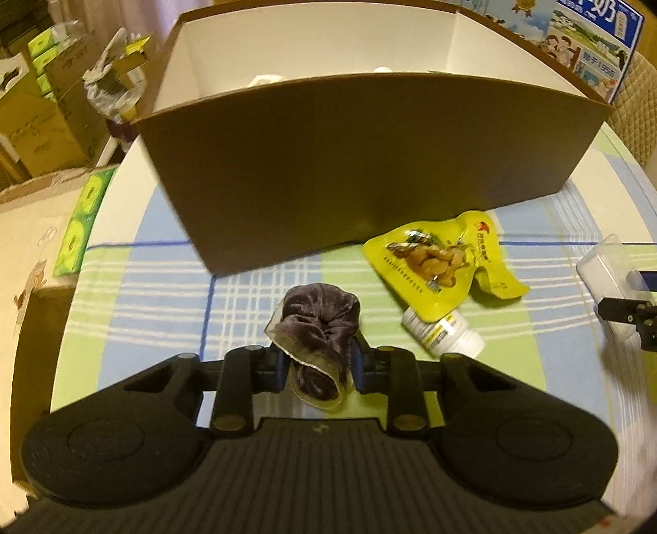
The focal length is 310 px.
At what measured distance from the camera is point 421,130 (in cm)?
13.5

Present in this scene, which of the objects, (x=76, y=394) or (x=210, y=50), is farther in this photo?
(x=210, y=50)

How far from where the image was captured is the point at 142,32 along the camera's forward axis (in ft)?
3.03

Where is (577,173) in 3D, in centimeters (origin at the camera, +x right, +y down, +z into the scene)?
(31.6, -10.8, 26.6)

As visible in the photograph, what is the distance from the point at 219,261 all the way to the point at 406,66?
35.1 cm

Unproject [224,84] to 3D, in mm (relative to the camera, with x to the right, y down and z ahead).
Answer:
(-111, -203, 298)

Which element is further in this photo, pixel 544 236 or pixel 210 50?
pixel 210 50

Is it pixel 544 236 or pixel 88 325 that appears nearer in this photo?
pixel 88 325

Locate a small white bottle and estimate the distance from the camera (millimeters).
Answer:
(445, 338), 148 millimeters

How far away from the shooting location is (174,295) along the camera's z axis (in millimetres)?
185

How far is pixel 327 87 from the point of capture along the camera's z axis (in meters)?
0.10

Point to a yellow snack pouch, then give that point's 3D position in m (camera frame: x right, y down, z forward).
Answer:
(444,263), at (0.073, 0.001, 0.171)

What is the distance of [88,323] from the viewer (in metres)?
0.17

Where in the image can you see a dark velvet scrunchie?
(318, 328)

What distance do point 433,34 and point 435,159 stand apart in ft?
0.94

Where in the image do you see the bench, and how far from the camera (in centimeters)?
(164, 296), 18.5 centimeters

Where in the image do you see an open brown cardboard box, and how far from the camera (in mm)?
(369, 164), 147 mm

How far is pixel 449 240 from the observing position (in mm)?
203

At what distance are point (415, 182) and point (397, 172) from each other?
0.02 metres

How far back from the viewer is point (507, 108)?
0.13 m

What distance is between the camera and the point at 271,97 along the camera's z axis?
0.332 feet

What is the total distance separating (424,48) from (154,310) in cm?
42.0
